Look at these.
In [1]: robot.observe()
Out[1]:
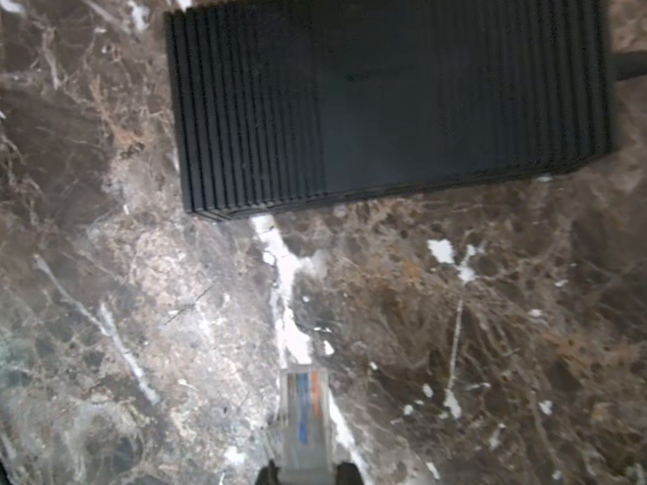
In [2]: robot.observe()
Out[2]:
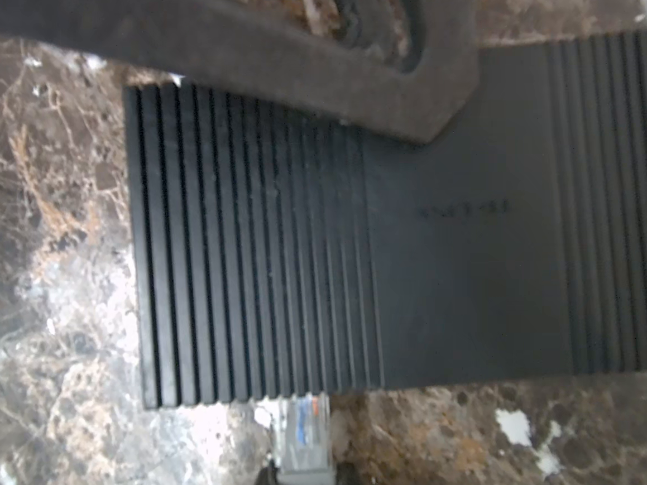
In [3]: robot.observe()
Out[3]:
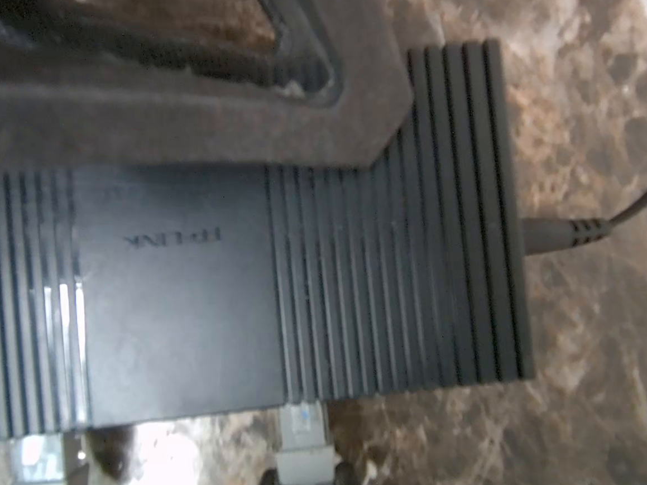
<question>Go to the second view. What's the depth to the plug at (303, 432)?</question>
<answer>Roughly 8.6 centimeters.</answer>
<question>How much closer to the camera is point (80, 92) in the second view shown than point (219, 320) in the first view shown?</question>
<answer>4.4 centimeters.</answer>
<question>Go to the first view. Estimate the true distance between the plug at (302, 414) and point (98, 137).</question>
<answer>Roughly 14.6 centimeters.</answer>
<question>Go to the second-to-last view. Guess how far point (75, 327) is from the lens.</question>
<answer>Roughly 10.5 centimeters.</answer>
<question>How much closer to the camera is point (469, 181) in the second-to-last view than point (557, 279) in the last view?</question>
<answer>2.5 centimeters.</answer>
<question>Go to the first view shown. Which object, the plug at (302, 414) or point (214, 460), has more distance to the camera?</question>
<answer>Point (214, 460).</answer>
